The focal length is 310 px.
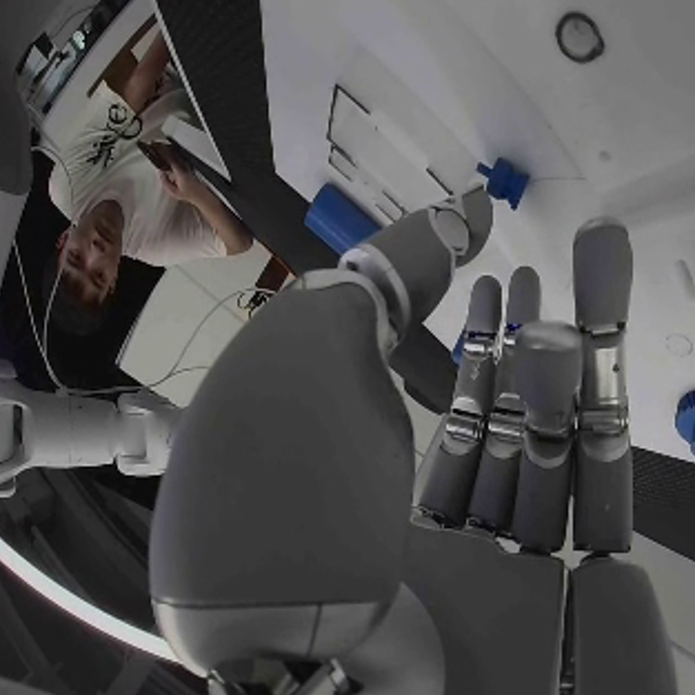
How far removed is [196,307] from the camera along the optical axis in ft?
4.27

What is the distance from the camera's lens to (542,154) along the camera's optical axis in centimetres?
8.8

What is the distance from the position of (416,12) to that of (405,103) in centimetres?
3.4

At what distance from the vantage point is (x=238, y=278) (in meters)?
1.36

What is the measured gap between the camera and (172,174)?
0.68 meters

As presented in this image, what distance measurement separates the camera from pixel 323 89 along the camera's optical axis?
14.6 cm

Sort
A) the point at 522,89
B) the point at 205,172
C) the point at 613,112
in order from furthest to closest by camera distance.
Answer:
the point at 205,172, the point at 522,89, the point at 613,112

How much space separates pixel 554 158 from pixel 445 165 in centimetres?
4.5

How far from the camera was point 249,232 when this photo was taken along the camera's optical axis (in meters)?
0.94

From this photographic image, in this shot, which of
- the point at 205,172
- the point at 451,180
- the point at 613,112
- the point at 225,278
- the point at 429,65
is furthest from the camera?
the point at 225,278

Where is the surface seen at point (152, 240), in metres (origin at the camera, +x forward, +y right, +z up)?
(0.805, -0.594, 0.250)

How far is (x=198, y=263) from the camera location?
1282 millimetres

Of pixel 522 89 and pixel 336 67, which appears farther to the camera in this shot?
pixel 336 67

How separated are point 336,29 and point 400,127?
1.93 inches

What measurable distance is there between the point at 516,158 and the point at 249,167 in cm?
32.8

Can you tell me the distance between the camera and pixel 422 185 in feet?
0.42

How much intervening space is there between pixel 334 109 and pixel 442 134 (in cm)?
5.0

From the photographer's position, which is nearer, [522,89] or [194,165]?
[522,89]

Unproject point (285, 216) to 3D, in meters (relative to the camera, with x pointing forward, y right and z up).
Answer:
(0.423, -0.093, 0.150)

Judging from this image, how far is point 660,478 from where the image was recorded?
0.642 ft

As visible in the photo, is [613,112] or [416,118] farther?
[416,118]

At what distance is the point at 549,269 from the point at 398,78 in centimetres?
10.6

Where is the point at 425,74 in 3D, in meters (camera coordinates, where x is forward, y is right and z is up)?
(0.099, 0.027, 0.087)
